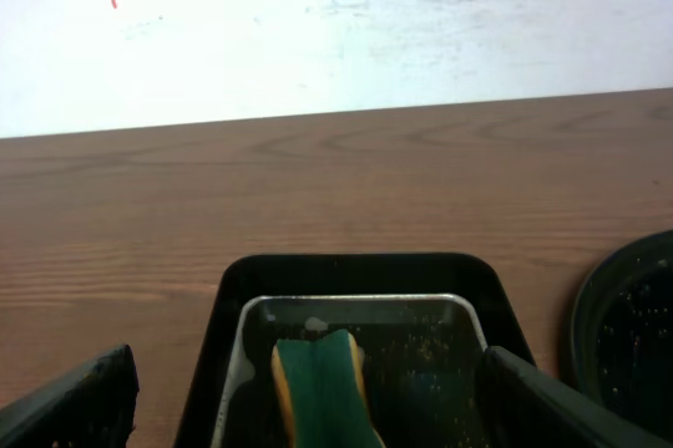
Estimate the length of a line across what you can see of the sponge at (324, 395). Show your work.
Actual size ≈ 4.8 cm
Opposite edges: (279, 406), (363, 386)
Apparent size = √((363 − 279)² + (406 − 386)²) = 86 px
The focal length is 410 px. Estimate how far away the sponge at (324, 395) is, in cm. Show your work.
Distance = focal length × actual size / apparent size = 410 × 4.8 / 86 = 22.9 cm
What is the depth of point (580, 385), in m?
0.230
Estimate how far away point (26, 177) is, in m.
0.503
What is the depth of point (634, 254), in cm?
30.3
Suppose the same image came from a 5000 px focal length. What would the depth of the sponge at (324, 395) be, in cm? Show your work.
Distance = focal length × actual size / apparent size = 5000 × 4.8 / 86 = 279.1 cm
